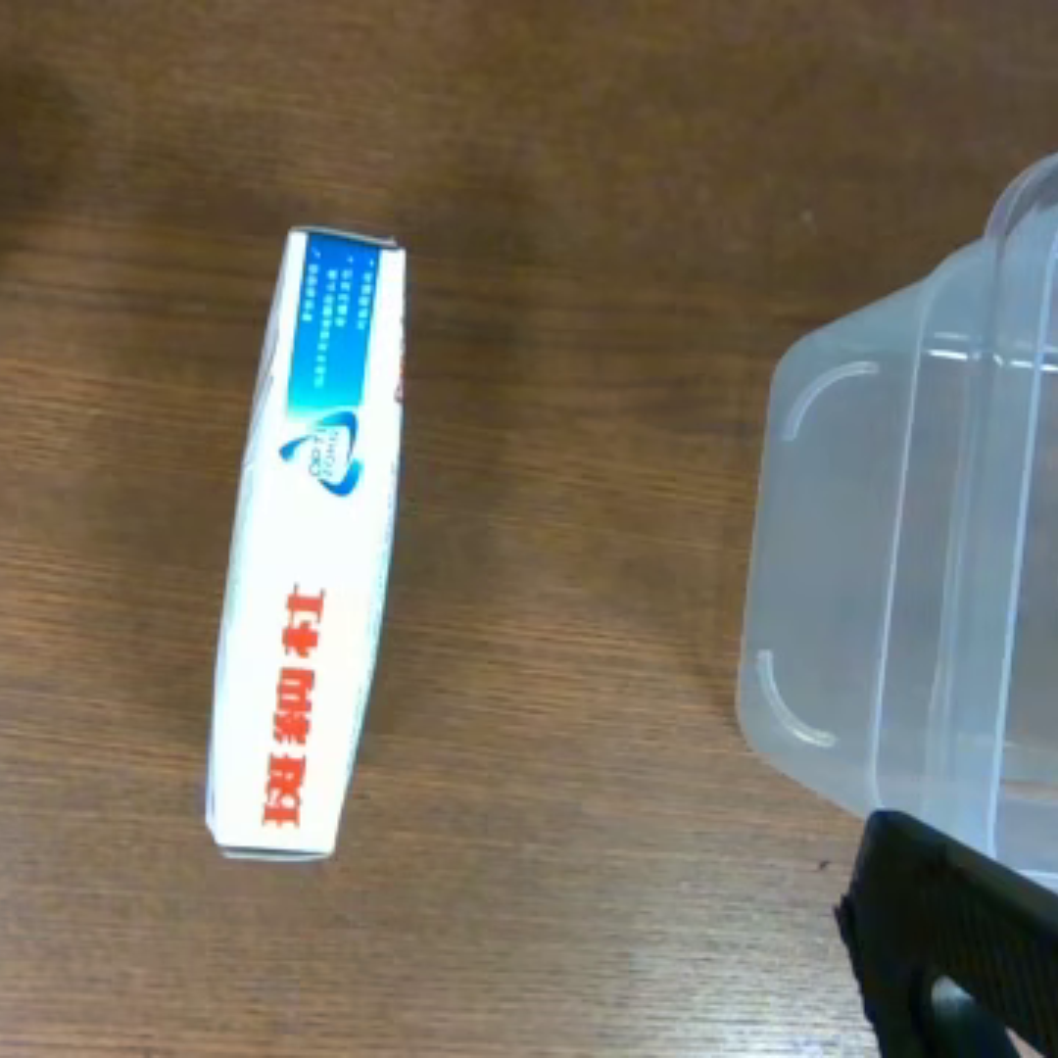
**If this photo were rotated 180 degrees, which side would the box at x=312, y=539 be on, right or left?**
Right.

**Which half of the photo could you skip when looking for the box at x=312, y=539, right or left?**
Right.

